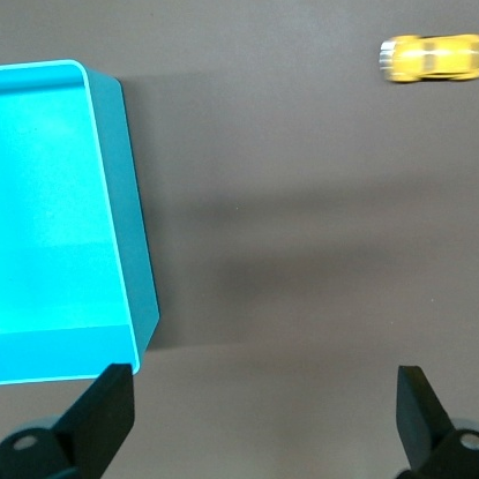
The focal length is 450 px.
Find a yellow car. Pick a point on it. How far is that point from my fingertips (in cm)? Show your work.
Where the fingertips would meet: pixel (267, 376), depth ≈ 16.4 cm
Yellow car: pixel (411, 58), depth ≈ 48.8 cm
Forward = object depth - fingertip depth = 48.8 - 16.4 = 32.4 cm
Right of the fingertips ≈ 13.7 cm
Down from the fingertips ≈ -22.5 cm
Total distance = sqrt(forward^2 + right^2 + down^2) = sqrt(32.4^2 + 13.7^2 + (-22.5)^2) = 41.8 cm
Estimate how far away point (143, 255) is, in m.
0.523
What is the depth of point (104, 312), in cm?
56.3
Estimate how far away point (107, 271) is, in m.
0.551
